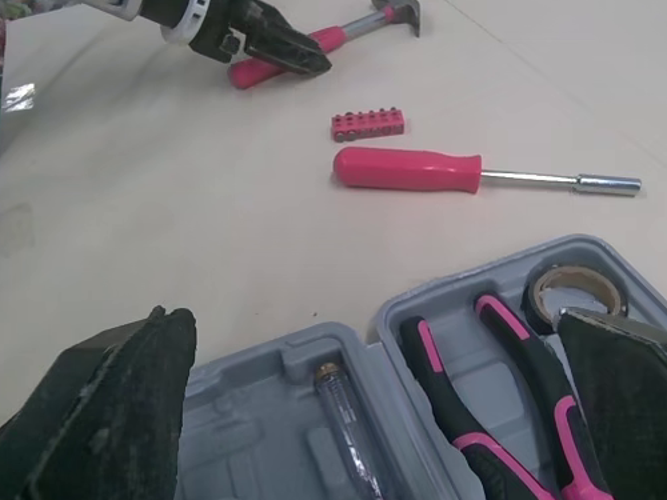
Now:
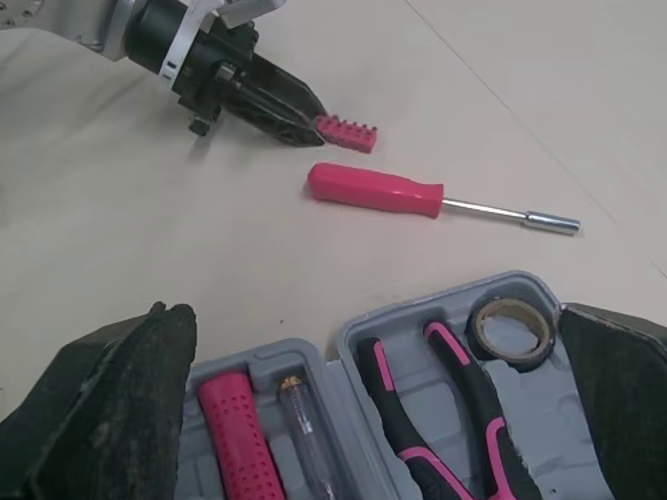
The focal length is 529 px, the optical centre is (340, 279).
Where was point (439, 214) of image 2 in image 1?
[479, 188]
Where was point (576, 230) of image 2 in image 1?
[637, 189]
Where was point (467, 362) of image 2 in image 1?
[526, 336]
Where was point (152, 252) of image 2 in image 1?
[180, 249]
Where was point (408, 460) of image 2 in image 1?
[465, 448]
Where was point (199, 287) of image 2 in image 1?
[228, 280]
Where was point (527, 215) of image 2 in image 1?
[578, 179]
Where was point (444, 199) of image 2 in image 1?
[483, 171]
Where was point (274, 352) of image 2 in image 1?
[307, 338]
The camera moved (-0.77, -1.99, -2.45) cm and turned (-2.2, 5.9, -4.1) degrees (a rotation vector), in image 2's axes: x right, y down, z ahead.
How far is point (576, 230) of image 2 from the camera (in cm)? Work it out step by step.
Match in image 1: (637, 189)
Lens distortion: small
Without the rotation = (637, 189) rotated by (2.2, -5.9, 4.1) degrees = (577, 192)
Shift in y = 192 − 230 = -38 px
Pixels from centre = 192 − 279 = -87 px
Depth = (focal length × move down − pixels from centre × move ahead) / shift = (529 × (-1.99) − (-87) × (-2.45)) / (-38) = (-1052.71 − 213.15) / (-38) = -1265.86 / (-38) = 33.3 cm
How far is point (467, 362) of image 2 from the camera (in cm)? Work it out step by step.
Match in image 1: (526, 336)
Lens distortion: small
Without the rotation = (526, 336) rotated by (2.2, -5.9, 4.1) degrees = (463, 325)
Shift in y = 325 − 362 = -37 px
Pixels from centre = 325 − 279 = 46 px
Depth = (focal length × move down − pixels from centre × move ahead) / shift = (529 × (-1.99) − 46 × (-2.45)) / (-37) = (-1052.71 − (-112.7)) / (-37) = -940.01 / (-37) = 25.4 cm
